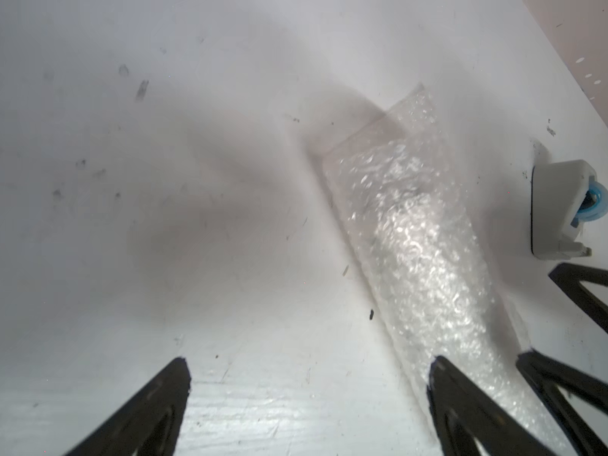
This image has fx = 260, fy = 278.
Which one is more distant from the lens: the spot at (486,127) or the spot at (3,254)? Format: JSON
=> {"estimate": "spot at (486,127)"}
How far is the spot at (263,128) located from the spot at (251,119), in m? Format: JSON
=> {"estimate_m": 0.008}
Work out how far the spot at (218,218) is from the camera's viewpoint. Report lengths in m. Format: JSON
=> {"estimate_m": 0.144}
